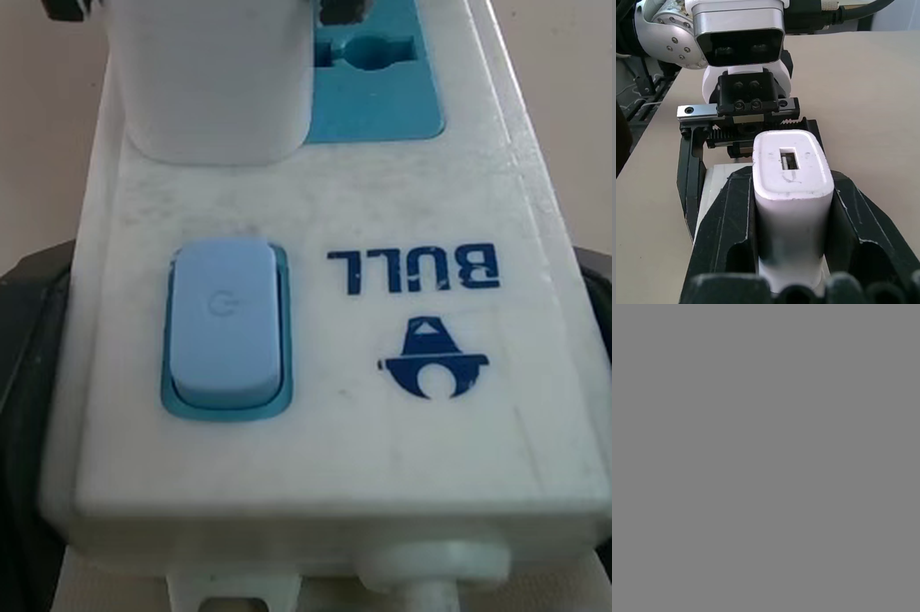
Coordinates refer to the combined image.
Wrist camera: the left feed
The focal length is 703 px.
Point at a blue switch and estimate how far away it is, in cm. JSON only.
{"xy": [225, 326], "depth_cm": 7.2}
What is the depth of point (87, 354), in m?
0.074
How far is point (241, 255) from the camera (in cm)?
7.8
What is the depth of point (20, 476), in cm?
6.3
